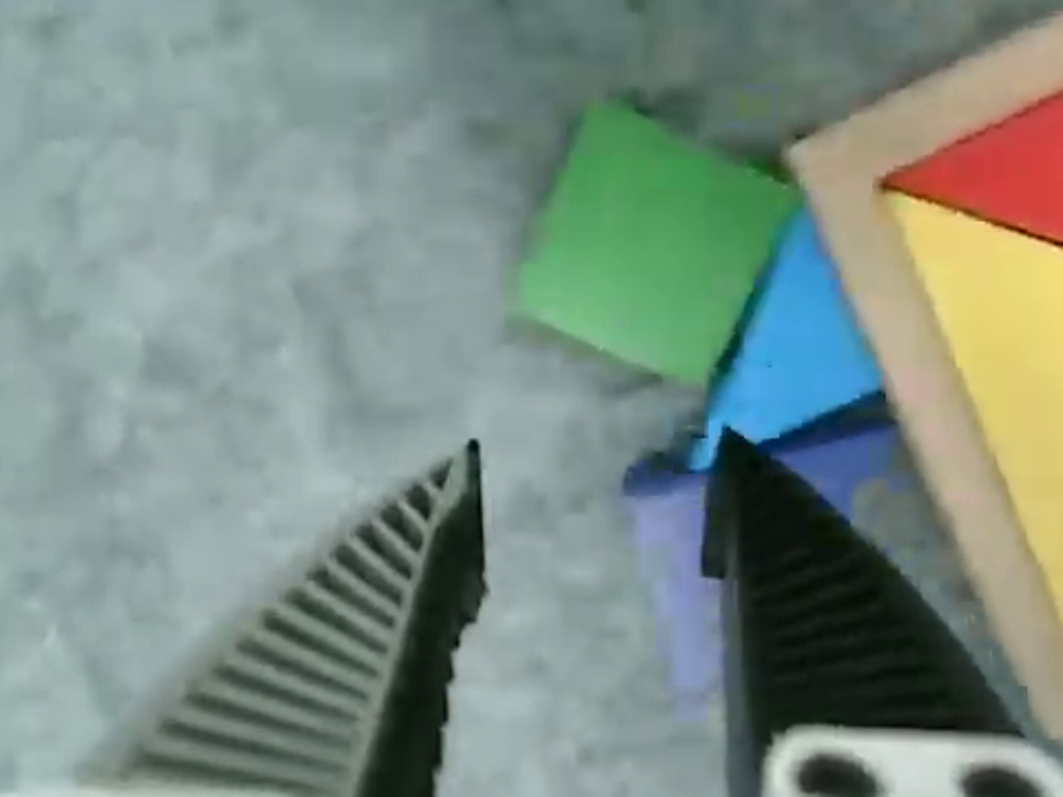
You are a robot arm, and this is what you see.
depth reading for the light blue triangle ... 16.4 cm
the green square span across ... 3.5 cm
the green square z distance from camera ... 15.8 cm
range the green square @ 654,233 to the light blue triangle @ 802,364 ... 3.3 cm
